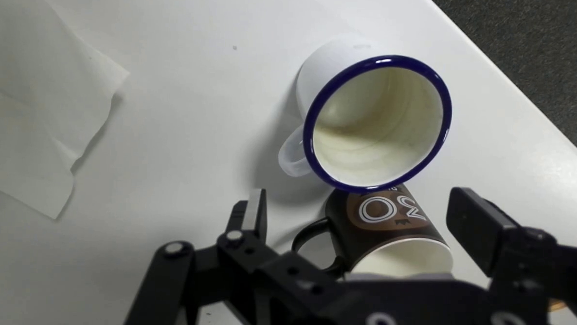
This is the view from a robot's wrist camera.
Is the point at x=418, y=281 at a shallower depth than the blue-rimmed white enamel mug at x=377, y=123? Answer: Yes.
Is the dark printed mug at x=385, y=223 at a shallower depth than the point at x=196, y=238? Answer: Yes.
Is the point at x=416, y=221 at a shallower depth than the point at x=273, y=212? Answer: Yes.
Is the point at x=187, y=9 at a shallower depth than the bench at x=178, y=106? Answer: Yes.
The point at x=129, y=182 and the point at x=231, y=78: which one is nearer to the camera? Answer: The point at x=231, y=78.
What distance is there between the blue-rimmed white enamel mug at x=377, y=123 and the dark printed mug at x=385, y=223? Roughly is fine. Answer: 3 inches.
